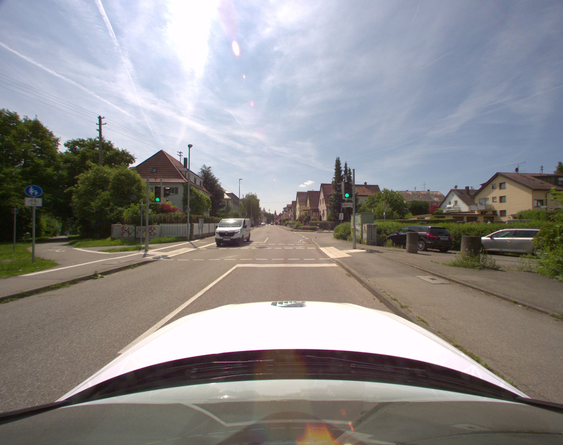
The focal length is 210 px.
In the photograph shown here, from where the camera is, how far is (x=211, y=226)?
925 inches

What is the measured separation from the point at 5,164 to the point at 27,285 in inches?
1179

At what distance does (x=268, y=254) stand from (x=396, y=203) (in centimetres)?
3672

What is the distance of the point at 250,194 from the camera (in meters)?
73.9

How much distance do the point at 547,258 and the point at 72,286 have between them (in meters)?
12.2

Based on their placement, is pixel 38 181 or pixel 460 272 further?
pixel 38 181

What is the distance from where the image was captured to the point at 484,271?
607 cm

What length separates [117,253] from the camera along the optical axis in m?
12.0

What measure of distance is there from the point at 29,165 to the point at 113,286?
33.2m

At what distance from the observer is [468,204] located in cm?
5268

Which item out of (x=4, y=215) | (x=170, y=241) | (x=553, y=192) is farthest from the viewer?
(x=4, y=215)

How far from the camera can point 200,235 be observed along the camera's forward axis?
1996 centimetres

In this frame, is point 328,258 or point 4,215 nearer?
point 328,258

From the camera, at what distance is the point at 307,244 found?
16250 millimetres

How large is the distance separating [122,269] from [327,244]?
1097 cm

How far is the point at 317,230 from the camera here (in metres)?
35.1

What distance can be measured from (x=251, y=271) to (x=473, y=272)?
6.26 metres

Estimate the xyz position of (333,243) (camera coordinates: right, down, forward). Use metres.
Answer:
(3.39, 1.55, 15.03)

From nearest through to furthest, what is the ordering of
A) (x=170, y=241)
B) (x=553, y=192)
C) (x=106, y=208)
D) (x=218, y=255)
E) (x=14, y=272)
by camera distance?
(x=553, y=192)
(x=14, y=272)
(x=218, y=255)
(x=170, y=241)
(x=106, y=208)

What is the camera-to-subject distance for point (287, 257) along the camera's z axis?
383 inches

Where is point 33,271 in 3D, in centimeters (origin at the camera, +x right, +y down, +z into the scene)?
(-802, 157, 671)

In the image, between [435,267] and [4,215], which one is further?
[4,215]

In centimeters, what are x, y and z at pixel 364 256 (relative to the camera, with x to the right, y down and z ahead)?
(340, 148, 909)
